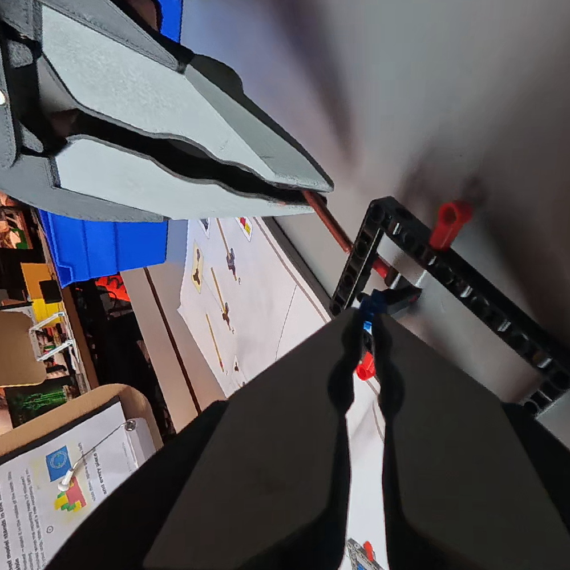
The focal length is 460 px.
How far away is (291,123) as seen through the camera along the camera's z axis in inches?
10.48

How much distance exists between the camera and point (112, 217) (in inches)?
8.27

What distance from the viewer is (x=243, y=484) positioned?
7.5cm

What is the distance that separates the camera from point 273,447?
82 millimetres

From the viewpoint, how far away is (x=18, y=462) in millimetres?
518

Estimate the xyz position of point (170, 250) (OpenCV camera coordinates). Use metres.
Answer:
(-0.113, -0.029, 0.531)

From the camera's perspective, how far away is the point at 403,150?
19.0 centimetres

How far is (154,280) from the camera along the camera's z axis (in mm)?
648

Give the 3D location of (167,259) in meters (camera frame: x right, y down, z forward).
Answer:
(-0.122, -0.021, 0.554)

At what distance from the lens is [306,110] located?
9.93 inches

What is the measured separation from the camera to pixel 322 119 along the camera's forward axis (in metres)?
0.240
